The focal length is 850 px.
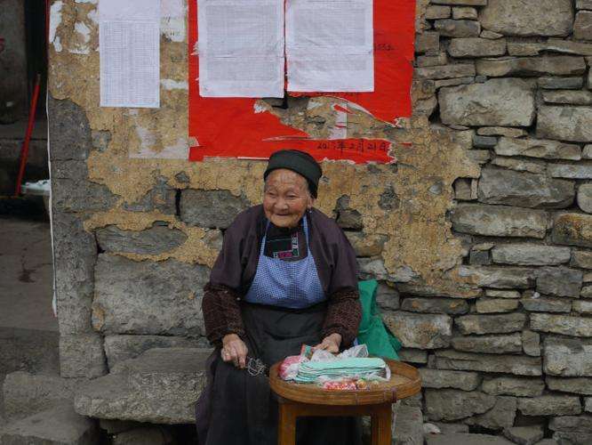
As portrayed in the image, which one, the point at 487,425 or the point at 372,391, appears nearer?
the point at 372,391

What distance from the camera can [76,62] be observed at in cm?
432

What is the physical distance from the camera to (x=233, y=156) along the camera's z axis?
14.0 ft

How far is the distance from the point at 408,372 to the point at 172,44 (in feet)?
6.69

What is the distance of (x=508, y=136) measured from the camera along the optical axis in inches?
162

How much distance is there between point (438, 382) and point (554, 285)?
0.76m

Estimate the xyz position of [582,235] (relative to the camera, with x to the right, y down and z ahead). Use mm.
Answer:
(1396, 63, 4145)

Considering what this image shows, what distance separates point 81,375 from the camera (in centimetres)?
457

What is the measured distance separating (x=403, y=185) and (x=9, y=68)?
25.2 ft

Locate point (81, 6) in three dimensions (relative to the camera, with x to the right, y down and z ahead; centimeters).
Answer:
(-108, -109, 429)

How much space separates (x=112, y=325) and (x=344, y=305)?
1.49 m

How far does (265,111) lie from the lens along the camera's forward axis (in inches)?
167

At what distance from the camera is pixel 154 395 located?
155 inches

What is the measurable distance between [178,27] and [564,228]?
2143mm

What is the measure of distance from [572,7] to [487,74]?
50cm

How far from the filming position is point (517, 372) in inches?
167

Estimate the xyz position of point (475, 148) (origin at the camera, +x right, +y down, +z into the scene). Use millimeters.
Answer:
(876, -363, 4160)

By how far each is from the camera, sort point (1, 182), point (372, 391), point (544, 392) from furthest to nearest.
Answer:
point (1, 182) → point (544, 392) → point (372, 391)

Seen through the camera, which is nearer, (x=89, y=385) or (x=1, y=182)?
(x=89, y=385)

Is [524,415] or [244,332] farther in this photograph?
[524,415]

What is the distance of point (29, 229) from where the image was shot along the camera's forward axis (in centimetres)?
869

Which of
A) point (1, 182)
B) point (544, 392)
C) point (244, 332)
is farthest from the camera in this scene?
point (1, 182)

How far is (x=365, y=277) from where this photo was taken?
4.30 m
